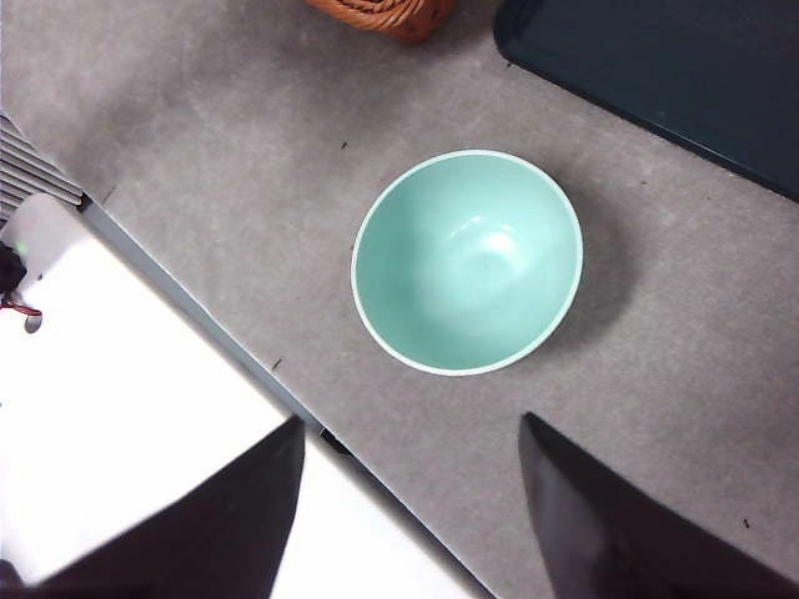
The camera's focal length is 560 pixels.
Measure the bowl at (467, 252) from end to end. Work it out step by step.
Actual size ≈ 12.3 cm
Endpoints: (352, 262), (581, 262)
Size in the image = 581 − 352 = 229 px
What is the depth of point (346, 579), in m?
0.318
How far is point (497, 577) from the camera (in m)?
0.293
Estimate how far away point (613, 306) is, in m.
0.308
